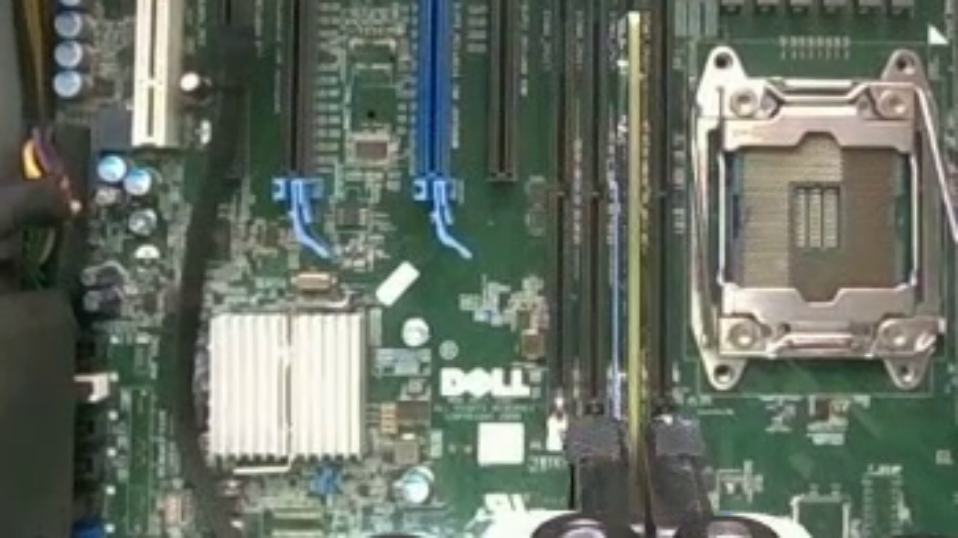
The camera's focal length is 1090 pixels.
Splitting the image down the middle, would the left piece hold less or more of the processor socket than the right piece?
Less.
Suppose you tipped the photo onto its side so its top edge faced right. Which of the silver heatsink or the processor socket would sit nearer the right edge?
The processor socket.
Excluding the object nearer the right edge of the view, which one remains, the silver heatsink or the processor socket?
The silver heatsink.
